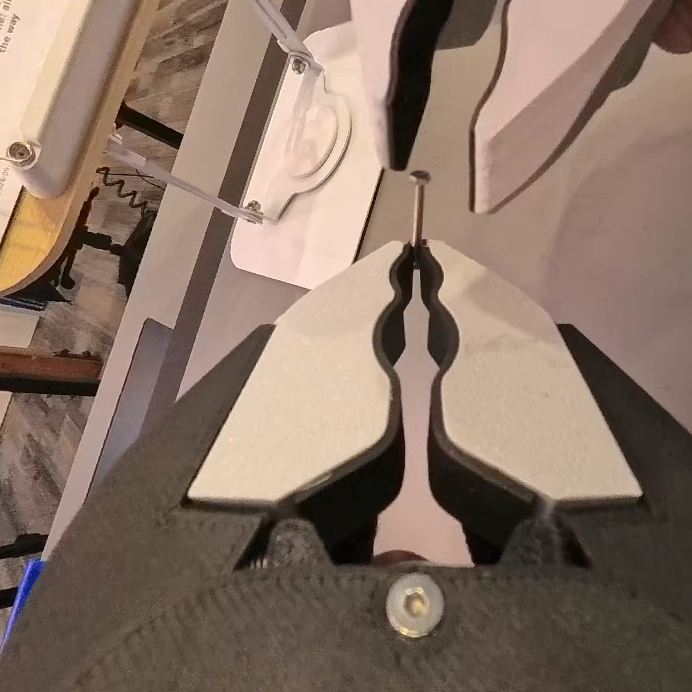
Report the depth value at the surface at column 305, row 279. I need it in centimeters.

35.1 centimeters

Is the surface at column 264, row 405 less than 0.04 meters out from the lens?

Nope

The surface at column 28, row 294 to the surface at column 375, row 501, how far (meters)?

2.493 meters

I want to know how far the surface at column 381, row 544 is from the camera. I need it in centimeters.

27.1 centimeters

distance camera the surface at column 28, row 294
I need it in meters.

2.183 meters

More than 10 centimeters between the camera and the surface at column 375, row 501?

Nope

